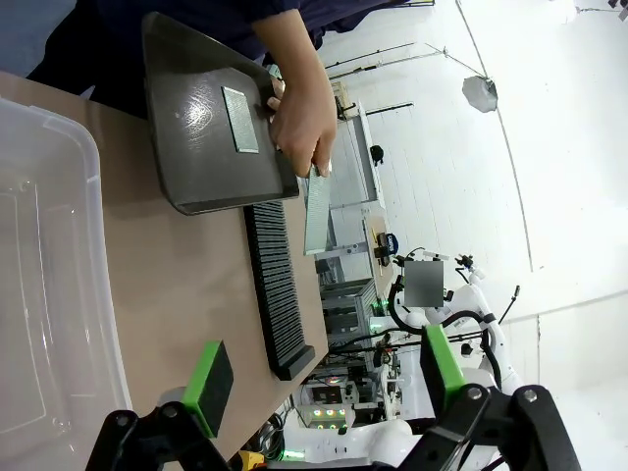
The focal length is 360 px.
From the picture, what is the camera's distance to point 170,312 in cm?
49.4

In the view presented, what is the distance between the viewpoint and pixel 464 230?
159.66 inches

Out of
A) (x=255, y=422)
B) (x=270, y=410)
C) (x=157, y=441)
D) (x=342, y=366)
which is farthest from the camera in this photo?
(x=342, y=366)

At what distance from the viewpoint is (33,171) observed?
0.295 metres

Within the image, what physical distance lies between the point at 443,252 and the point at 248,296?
381.8 cm

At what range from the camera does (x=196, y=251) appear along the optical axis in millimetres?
588

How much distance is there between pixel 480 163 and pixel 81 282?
441.1 cm

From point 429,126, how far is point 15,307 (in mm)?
4504

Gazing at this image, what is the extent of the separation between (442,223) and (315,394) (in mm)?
2542

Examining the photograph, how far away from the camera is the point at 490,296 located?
13.035 ft

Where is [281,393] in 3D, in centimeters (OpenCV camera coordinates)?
(-7.8, 36.2, 78.5)

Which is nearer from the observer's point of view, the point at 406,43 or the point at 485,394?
the point at 485,394

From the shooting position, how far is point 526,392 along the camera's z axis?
87mm

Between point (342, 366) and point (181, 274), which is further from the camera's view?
point (342, 366)

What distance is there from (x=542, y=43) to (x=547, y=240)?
264.1 cm

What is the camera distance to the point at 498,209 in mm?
3904

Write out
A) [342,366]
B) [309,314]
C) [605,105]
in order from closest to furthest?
[309,314] < [342,366] < [605,105]

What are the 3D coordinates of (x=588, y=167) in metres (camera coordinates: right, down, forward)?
(3.437, -0.918, 3.452)

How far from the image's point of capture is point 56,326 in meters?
0.297

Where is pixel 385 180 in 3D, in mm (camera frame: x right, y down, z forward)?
(885, -754, 4336)

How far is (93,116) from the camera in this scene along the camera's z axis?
393 millimetres

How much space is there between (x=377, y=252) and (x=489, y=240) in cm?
219.4

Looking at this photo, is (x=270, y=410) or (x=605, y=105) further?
(x=605, y=105)
